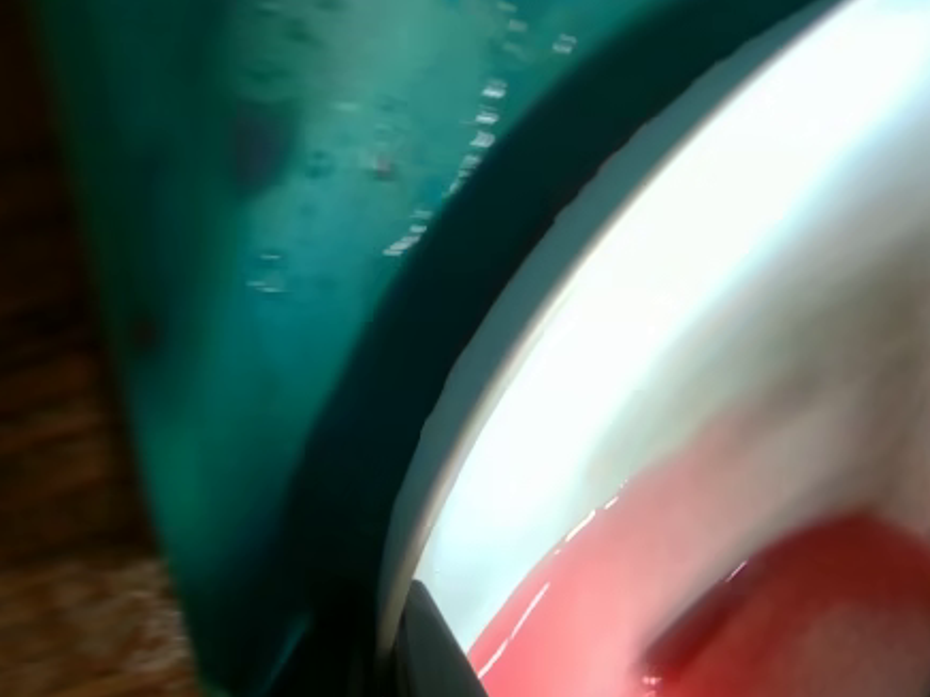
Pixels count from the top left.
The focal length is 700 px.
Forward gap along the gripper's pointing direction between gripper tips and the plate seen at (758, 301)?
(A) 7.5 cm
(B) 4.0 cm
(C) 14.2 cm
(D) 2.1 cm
D
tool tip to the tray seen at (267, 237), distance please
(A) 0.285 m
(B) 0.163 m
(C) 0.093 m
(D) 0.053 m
D
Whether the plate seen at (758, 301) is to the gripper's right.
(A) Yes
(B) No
A
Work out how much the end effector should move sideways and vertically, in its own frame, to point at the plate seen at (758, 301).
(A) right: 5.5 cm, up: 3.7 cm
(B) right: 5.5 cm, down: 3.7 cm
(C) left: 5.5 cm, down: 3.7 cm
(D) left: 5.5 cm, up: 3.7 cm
A
